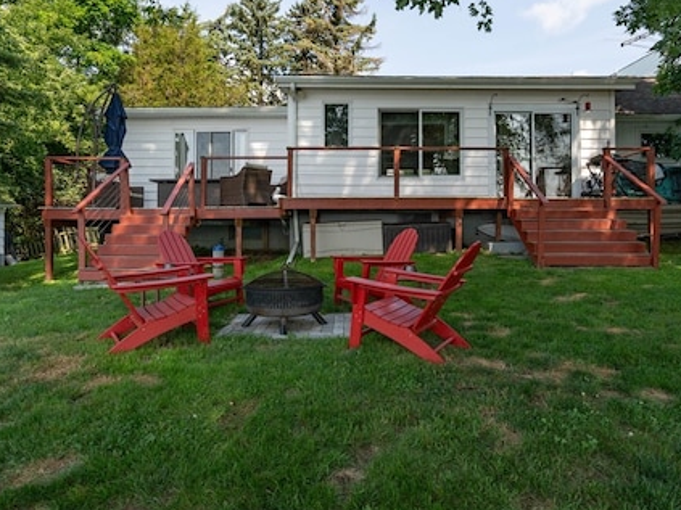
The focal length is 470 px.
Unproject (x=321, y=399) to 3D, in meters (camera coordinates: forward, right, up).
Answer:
(2.91, -0.11, -0.89)

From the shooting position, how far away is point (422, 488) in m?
2.03

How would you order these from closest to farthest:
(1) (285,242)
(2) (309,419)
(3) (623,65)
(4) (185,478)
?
(4) (185,478)
(2) (309,419)
(1) (285,242)
(3) (623,65)

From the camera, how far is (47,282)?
866 cm

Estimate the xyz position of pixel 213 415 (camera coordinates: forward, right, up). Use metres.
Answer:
(2.79, -0.73, -0.93)

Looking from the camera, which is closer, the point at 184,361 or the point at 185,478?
the point at 185,478

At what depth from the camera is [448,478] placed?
209 cm

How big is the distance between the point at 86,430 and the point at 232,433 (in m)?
0.83

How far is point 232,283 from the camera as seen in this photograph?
5.32 meters

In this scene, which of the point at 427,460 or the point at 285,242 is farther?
the point at 285,242

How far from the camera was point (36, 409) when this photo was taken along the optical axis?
2978 millimetres

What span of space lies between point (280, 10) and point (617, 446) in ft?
106

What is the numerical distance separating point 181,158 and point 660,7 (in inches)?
451

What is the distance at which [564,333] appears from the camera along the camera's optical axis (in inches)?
161

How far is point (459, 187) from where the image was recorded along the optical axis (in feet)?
33.5

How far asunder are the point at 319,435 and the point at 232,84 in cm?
2813

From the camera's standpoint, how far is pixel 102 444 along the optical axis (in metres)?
2.52

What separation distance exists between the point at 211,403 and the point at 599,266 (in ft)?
21.4

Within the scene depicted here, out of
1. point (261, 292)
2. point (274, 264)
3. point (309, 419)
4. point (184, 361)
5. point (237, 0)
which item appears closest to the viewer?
point (309, 419)

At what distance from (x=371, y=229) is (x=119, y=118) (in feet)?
17.7

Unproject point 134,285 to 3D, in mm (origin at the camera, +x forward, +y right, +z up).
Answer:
(4060, -1730, -253)

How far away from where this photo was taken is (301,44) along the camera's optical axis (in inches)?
1057

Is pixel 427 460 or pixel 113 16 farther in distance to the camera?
pixel 113 16
